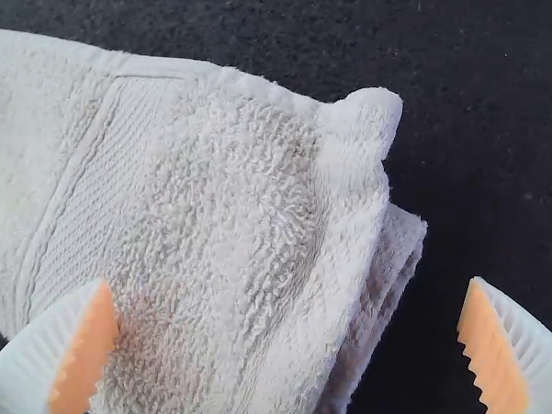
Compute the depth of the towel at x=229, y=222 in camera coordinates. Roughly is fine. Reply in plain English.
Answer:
From where the picture was taken, the towel at x=229, y=222 is about 12 cm away.
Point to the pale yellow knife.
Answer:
I don't see the pale yellow knife anywhere in the frame.
